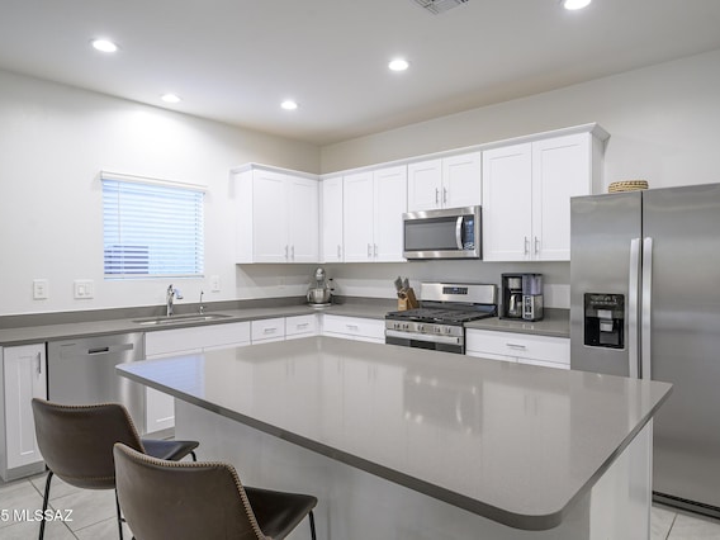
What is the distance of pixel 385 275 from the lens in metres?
4.71

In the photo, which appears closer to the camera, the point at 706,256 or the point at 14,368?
the point at 706,256

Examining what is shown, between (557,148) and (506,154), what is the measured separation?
1.23ft

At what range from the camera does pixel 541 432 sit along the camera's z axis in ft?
3.59

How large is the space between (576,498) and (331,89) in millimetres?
3333

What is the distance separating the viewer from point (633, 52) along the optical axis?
9.46 ft

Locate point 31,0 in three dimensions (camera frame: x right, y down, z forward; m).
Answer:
(-1.65, -1.35, 2.32)

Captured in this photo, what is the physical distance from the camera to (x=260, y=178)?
4.33m

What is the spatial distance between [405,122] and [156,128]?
222 centimetres

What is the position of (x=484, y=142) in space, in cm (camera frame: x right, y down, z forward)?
(107, -110, 391)

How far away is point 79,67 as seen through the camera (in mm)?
3101

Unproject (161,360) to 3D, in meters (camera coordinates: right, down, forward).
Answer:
(-0.88, 0.40, 2.04)

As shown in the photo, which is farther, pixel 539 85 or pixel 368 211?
pixel 368 211

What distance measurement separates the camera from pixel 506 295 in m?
3.63

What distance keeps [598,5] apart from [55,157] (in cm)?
363

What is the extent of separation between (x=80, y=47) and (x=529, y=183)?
307 centimetres

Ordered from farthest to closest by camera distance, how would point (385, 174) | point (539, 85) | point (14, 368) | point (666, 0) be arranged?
point (385, 174), point (539, 85), point (14, 368), point (666, 0)

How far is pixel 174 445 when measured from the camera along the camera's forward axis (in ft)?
5.80

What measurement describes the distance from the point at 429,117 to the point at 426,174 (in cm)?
65

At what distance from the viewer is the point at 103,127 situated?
3583 mm

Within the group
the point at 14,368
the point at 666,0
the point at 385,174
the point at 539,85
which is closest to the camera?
the point at 666,0

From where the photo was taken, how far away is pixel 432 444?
1026 millimetres

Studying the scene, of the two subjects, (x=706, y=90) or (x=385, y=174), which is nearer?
(x=706, y=90)
